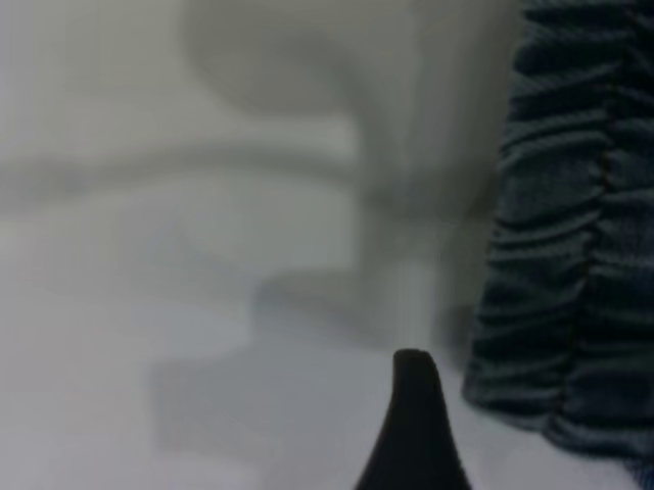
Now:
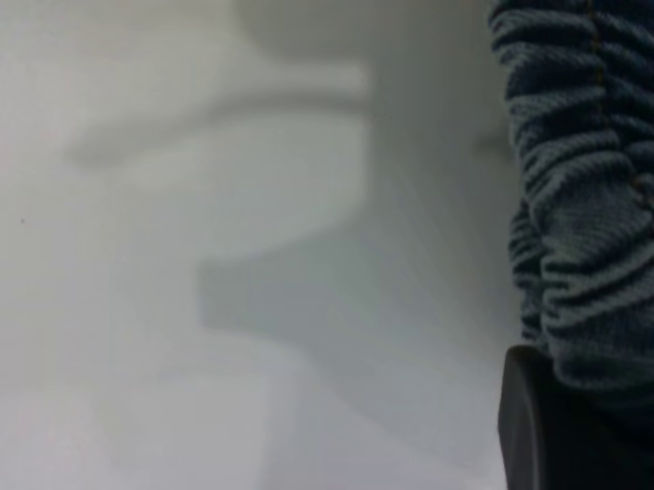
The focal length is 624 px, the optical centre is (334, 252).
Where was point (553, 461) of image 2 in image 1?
on the gripper
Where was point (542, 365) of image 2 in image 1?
on the gripper
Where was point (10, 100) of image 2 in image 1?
out of view
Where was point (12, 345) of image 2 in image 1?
out of view
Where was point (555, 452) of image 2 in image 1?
on the gripper
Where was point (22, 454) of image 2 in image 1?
out of view
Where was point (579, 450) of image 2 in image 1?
on the gripper
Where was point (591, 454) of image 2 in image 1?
on the gripper
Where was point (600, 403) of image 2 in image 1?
on the gripper
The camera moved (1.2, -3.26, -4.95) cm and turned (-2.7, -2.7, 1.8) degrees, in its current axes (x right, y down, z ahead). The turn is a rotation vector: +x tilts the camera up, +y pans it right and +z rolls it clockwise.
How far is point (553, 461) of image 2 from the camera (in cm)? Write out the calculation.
Match in image 1: it moves with the camera, so can't triangulate
Depth ≈ 8.8 cm
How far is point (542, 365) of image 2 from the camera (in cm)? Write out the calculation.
Match in image 1: it moves with the camera, so can't triangulate
Depth ≈ 11.5 cm
